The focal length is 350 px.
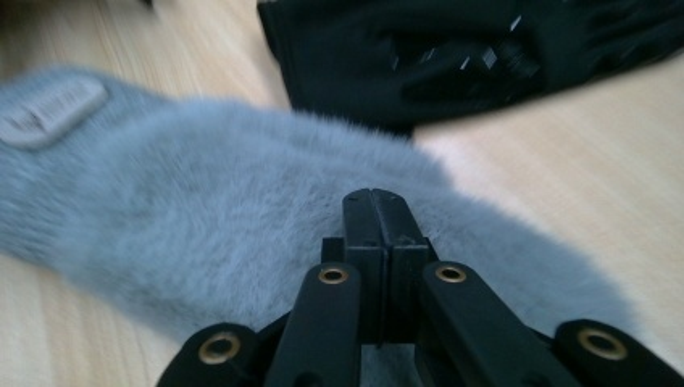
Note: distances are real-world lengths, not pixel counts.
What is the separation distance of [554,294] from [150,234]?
0.126 m

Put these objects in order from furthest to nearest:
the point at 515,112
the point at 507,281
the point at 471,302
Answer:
the point at 515,112, the point at 507,281, the point at 471,302

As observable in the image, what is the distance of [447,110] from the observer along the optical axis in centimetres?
14.9

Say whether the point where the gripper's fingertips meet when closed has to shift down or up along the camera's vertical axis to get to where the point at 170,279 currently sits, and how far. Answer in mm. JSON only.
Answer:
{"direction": "down", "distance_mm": 20}

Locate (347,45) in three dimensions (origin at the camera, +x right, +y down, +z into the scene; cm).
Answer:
(0.3, -6.8, 16.1)

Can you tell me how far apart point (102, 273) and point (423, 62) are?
151 millimetres

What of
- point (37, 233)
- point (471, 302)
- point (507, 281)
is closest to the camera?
point (471, 302)

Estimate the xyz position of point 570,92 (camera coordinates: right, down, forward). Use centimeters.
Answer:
(10.4, -4.6, 15.9)

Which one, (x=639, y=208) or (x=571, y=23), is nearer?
(x=639, y=208)

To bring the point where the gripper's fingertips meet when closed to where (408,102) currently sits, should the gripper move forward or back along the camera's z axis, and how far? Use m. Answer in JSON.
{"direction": "forward", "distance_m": 0.037}

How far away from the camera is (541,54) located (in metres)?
0.156

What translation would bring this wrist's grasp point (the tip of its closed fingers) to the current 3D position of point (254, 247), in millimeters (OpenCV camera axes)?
(-37, 11, 1)

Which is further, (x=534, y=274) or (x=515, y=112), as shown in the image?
(x=515, y=112)

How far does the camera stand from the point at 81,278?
11.7 cm

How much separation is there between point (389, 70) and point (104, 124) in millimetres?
132

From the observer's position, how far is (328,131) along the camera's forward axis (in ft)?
0.466

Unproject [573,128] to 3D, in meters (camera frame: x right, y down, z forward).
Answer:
(0.100, -0.028, 0.150)

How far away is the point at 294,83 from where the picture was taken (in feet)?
0.494

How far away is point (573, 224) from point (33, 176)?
205mm

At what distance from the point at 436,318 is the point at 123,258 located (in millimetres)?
100

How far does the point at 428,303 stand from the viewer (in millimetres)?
66

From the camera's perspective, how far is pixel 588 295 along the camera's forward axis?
0.096 meters

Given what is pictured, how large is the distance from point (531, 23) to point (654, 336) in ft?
0.443

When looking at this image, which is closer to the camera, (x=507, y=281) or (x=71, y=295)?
(x=507, y=281)

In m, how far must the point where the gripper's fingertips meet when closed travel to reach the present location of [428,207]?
0.021

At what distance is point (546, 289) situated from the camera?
97mm

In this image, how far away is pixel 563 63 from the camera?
0.152 m
